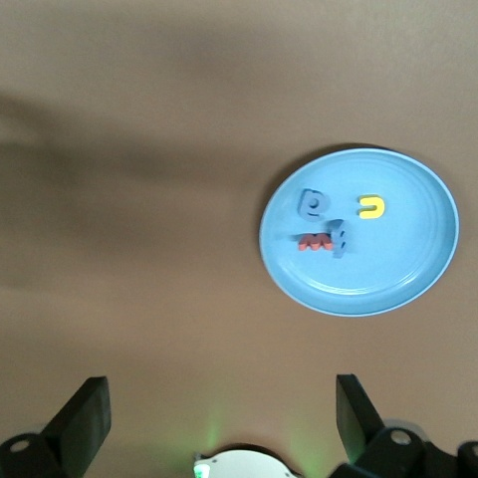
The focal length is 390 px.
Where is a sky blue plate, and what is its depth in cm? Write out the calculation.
Pixel: (369, 264)
Opposite edges: (260, 232), (458, 232)
Apparent span = 458 - 260 = 198 px
Physical span ≈ 19.7 cm
Depth = focal length · physical span / apparent span = 390 · 19.7 / 198 = 38.8 cm
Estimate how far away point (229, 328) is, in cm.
50.7
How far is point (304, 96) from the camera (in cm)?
35.5
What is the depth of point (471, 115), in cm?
34.6
